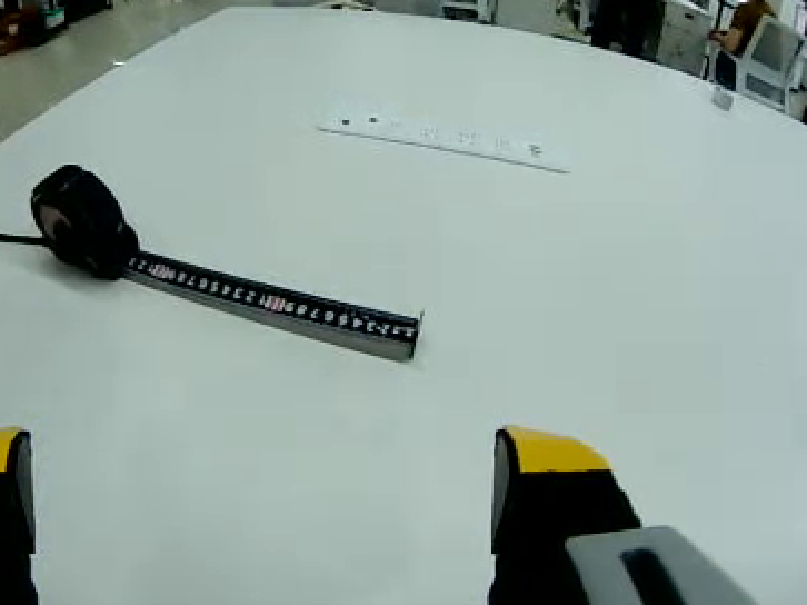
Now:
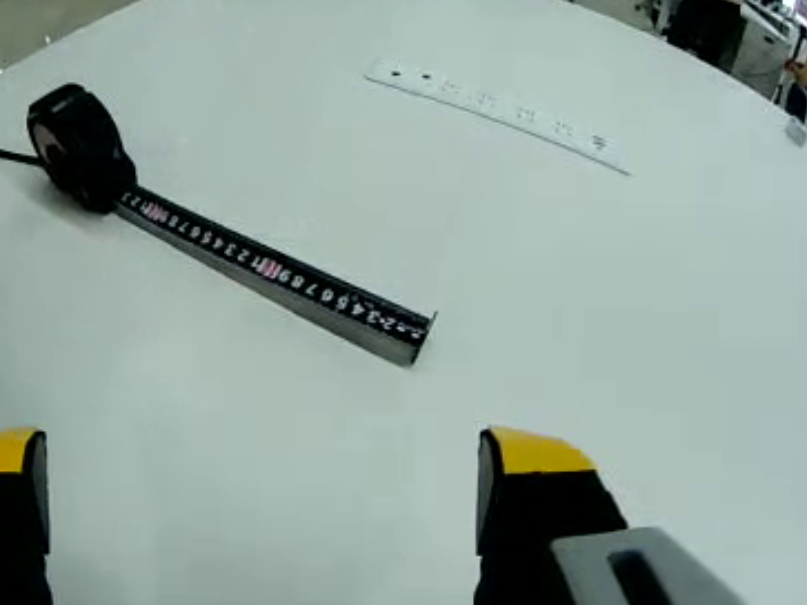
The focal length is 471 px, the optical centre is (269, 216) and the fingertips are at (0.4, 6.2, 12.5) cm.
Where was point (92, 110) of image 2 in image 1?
[94, 187]
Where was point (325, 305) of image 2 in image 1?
[329, 324]
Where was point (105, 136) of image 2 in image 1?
[109, 210]
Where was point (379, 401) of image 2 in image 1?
[381, 400]
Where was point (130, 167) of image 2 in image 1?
[132, 235]
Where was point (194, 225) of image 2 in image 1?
[201, 278]
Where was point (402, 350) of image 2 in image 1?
[399, 349]
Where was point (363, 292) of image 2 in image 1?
[359, 308]
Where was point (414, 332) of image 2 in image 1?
[407, 332]
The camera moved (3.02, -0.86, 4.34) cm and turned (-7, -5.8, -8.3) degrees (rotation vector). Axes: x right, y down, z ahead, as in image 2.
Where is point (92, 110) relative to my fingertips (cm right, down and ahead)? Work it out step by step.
In image 1: (94, 187)
Lens distortion: small
With the camera's turn undone = (94, 187) rotated by (7, 5.8, 8.3) degrees = (154, 109)
Parallax in x = 154 - 92 = 62 px
Pixels from centre = 154 - 269 = -115 px
Depth = (focal length * move right - pixels from centre * move ahead) / parallax = (471 * 3.02 - (-115) * 4.34) / 62 = (1422.42 - (-499.1)) / 62 = 1921.52 / 62 = 31.0 cm
Right of the camera: about -12.5 cm
Down from the camera: about -7.5 cm
Offset = (right, down, depth) - fingertips = (-12.5, -7.5, 31.0) - (0.4, 6.2, 12.5) = (-12.9, -13.7, 18.5) cm
Would closing now pinch that exact spot? no
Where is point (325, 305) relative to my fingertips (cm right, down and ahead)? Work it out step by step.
In image 1: (329, 324)
Lens distortion: small
With the camera's turn undone = (329, 324) rotated by (7, 5.8, 8.3) degrees = (364, 277)
Parallax in x = 364 - 325 = 39 px
Pixels from centre = 364 - 269 = 95 px
Depth = (focal length * move right - pixels from centre * move ahead) / parallax = (471 * 3.02 - 95 * 4.34) / 39 = (1422.42 - 412.3) / 39 = 1010.12 / 39 = 25.9 cm
Right of the camera: about 3.2 cm
Down from the camera: about 5.0 cm
Offset = (right, down, depth) - fingertips = (3.2, 5.0, 25.9) - (0.4, 6.2, 12.5) = (2.8, -1.2, 13.4) cm
Would closing now pinch that exact spot? no
